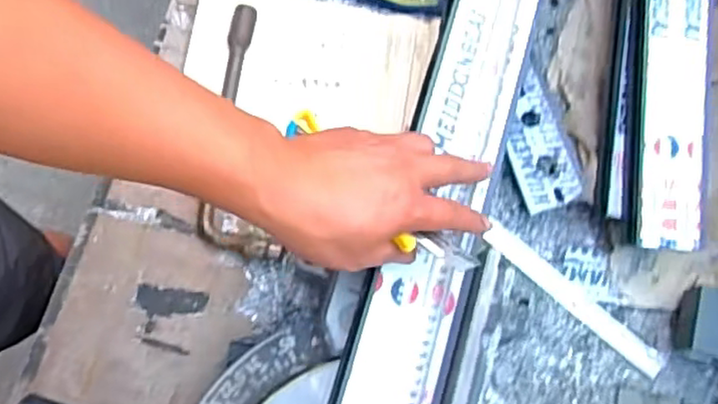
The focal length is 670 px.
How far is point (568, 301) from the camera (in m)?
0.640
